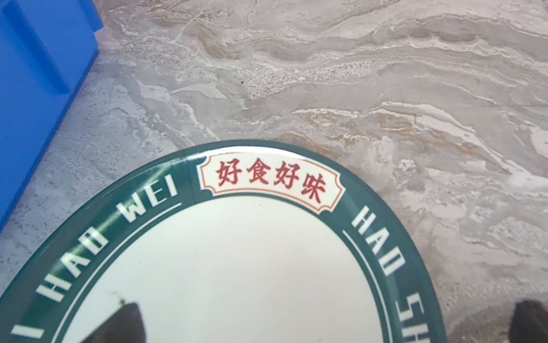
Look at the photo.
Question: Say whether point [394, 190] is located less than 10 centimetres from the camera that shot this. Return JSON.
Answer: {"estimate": false}

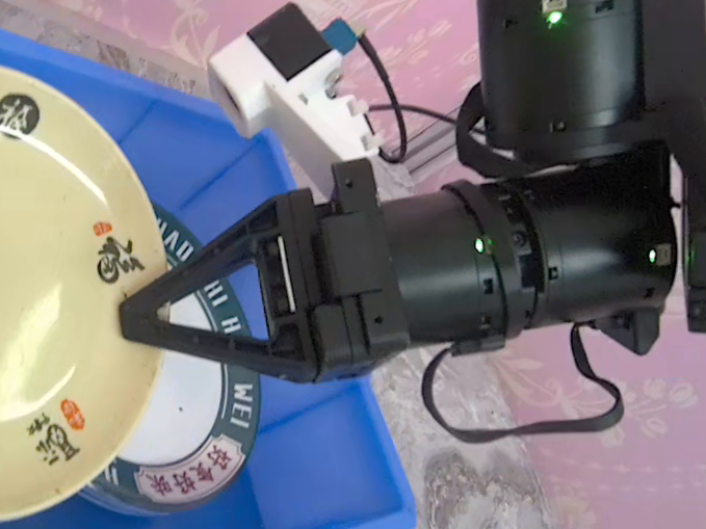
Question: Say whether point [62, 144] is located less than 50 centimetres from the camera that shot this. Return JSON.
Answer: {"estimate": true}

